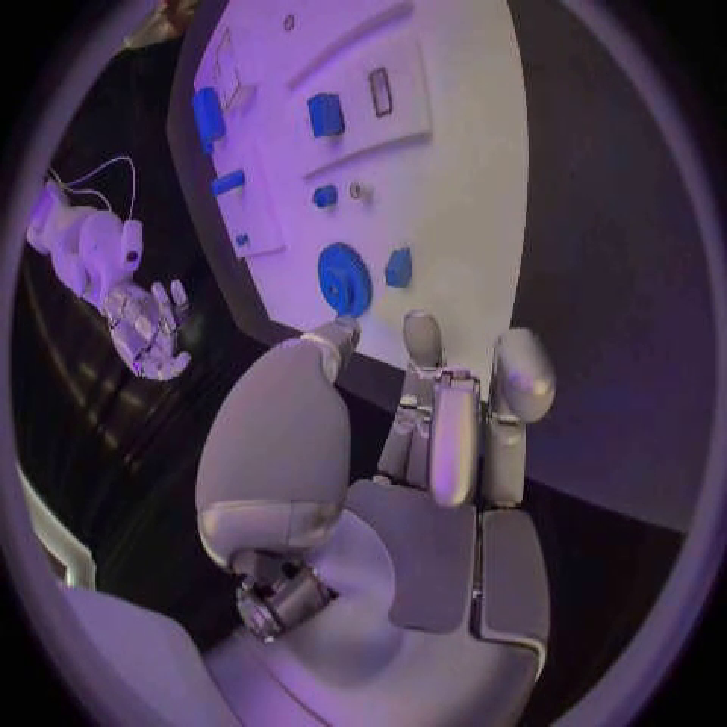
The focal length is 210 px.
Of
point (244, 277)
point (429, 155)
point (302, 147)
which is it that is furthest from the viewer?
point (244, 277)

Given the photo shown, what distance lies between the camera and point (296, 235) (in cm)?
20.4

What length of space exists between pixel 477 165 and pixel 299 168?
0.146m

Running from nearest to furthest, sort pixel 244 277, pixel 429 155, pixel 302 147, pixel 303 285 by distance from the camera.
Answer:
pixel 429 155 → pixel 302 147 → pixel 303 285 → pixel 244 277

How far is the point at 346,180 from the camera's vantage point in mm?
135

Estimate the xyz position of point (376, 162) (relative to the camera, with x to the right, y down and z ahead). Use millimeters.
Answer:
(7, -110, 114)

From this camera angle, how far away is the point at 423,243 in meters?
0.132

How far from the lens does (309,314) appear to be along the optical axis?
27.8cm

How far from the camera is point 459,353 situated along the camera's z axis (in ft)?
0.543

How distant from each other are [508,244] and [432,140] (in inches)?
2.58

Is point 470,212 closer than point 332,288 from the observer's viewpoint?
Yes

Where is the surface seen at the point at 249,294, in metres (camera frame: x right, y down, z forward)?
(-0.259, -0.123, 0.399)

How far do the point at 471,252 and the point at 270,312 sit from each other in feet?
1.205

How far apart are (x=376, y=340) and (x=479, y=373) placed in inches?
4.32

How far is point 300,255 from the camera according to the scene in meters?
0.220

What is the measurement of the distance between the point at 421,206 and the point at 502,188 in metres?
0.052

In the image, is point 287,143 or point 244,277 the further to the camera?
point 244,277

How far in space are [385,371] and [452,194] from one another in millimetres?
180

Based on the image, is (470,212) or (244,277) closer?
(470,212)

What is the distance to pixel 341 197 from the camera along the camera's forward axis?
0.148 metres

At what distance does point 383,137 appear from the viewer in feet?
0.314

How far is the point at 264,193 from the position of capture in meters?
0.182

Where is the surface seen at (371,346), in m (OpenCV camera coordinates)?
(0.006, -0.017, 0.235)
